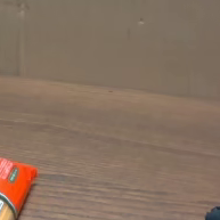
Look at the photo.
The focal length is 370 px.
[request] how far between the spot at pixel (159,149) and the spot at pixel (5,206)
a. 0.154 m
b. 0.227 m
[reply] b
[request] How far is the spot at pixel (126,90) from me, looking through this camera?
a. 0.315 m
b. 0.633 m
c. 1.270 m
d. 2.551 m
[reply] b
[request] How far does the spot at pixel (49,155) lie from the point of view of this shot?
a. 0.235 m
b. 0.126 m
c. 0.439 m
[reply] c
[request] Depth of the spot at pixel (159,149) from the viewer?
a. 0.485 m
b. 0.852 m
c. 1.499 m
d. 2.636 m
[reply] a
[request] How far is the spot at pixel (9,184) located from the spot at pixel (15,8)?
a. 1.322 m
b. 0.679 m
c. 0.348 m
[reply] c
[request] Can you tell me which is farther away, the spot at pixel (15,8) or the spot at pixel (5,206)?
a. the spot at pixel (5,206)
b. the spot at pixel (15,8)
[reply] b
[request] Given the spot at pixel (9,184) and the spot at pixel (25,76), return the one closer to the camera.
a. the spot at pixel (9,184)
b. the spot at pixel (25,76)
[reply] a
[request] What is the direct line distance between the spot at pixel (126,90) and the spot at pixel (25,76)?
a. 0.322 m
b. 0.093 m
c. 0.173 m
[reply] c
